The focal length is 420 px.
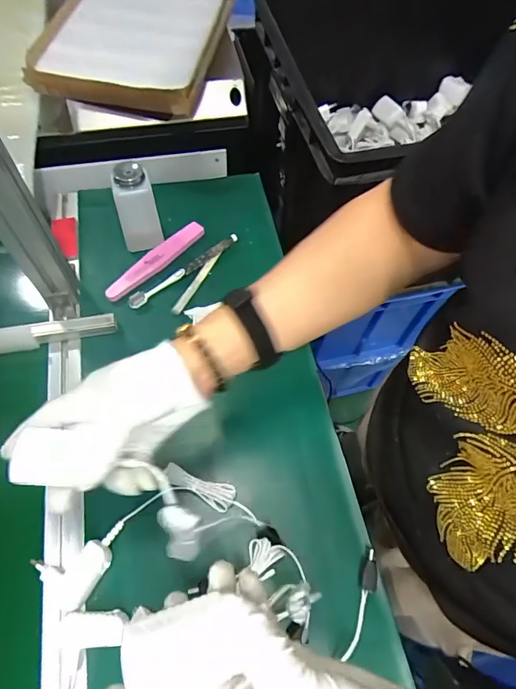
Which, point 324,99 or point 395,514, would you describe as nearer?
point 395,514

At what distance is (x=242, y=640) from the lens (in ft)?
0.71

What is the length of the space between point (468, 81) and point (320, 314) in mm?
817

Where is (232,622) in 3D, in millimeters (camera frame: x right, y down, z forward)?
(-14, 147, 220)

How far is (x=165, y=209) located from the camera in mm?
649

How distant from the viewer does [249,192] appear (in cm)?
66.7

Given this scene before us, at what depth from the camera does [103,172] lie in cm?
73.9

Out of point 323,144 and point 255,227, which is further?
point 255,227

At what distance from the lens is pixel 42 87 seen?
0.64m

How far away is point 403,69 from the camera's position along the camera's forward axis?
80.6 centimetres

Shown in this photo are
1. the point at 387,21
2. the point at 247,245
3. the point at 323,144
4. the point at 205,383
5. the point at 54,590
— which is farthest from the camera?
the point at 387,21

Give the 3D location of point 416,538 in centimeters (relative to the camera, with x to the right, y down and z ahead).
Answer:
(14.9, 18.3, 39.2)

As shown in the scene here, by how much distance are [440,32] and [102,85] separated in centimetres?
62.8

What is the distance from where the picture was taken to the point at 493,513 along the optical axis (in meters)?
0.23

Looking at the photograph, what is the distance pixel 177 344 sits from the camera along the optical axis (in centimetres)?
31.5

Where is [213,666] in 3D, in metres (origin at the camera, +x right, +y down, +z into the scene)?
(-0.023, 0.168, 0.217)

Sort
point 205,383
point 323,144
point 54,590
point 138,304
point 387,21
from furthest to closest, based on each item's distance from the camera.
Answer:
point 387,21
point 138,304
point 323,144
point 54,590
point 205,383

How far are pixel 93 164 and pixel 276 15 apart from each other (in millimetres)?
372

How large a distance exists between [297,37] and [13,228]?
0.52m

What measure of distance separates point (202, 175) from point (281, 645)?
75.2cm

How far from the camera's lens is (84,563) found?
0.40 meters

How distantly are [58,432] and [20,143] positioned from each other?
0.56m

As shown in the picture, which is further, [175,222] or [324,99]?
[324,99]
